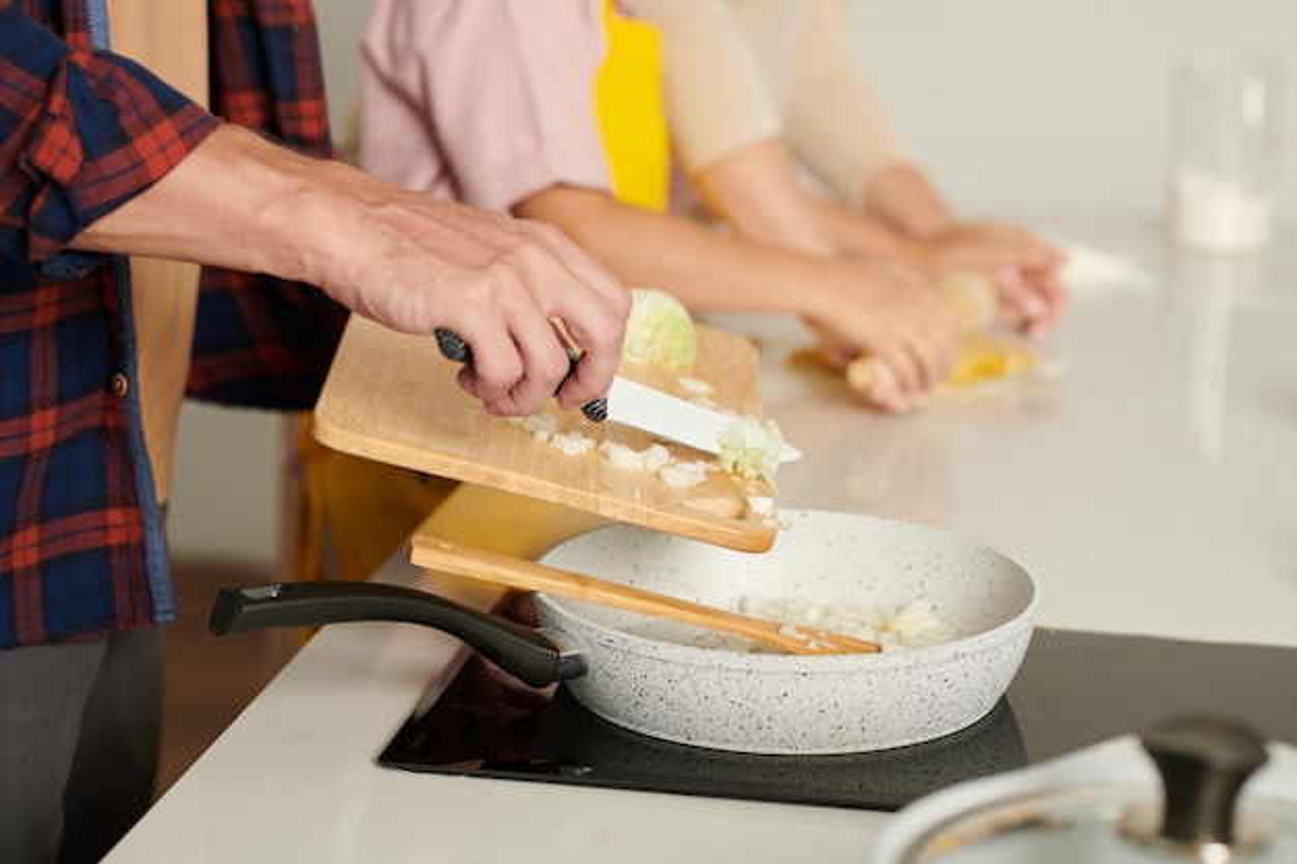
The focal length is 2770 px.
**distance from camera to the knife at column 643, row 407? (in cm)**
The knife at column 643, row 407 sits about 153 cm away.

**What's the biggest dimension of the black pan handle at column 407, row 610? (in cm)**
Estimated 19 cm.

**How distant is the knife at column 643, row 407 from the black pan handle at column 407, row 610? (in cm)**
It comes to 20 cm.

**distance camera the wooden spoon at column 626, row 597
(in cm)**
145 cm or so.

